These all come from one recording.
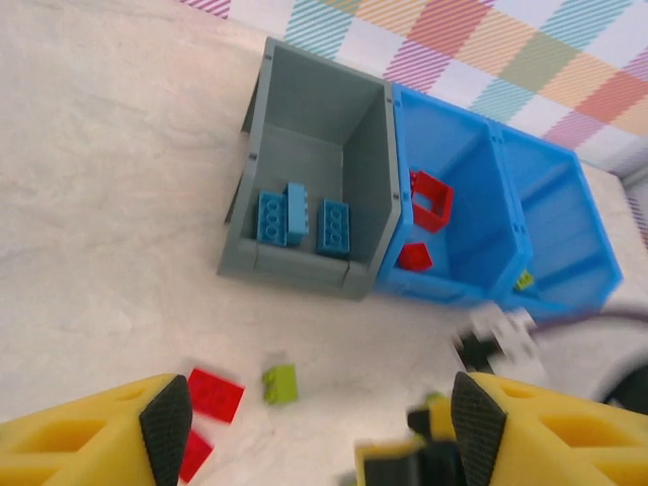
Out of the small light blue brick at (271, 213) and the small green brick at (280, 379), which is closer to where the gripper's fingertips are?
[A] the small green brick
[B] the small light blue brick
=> A
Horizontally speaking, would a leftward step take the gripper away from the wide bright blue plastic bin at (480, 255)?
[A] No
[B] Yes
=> B
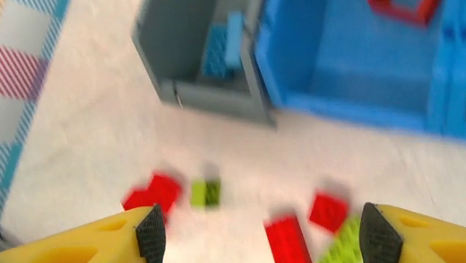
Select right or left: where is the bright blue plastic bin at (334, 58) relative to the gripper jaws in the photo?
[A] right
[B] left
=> A
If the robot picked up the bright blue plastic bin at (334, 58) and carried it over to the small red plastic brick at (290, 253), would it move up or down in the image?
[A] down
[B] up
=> A
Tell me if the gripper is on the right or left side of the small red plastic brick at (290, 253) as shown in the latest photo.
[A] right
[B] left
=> B
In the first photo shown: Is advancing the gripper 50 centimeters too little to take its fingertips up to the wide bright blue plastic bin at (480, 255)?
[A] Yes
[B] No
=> B
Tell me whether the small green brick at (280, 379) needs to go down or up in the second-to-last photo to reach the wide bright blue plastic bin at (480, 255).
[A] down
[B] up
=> B
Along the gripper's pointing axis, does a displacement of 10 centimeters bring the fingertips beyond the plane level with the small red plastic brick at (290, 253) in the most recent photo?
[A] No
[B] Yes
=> A
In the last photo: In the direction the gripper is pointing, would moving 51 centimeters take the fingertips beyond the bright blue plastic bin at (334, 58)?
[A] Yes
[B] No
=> A
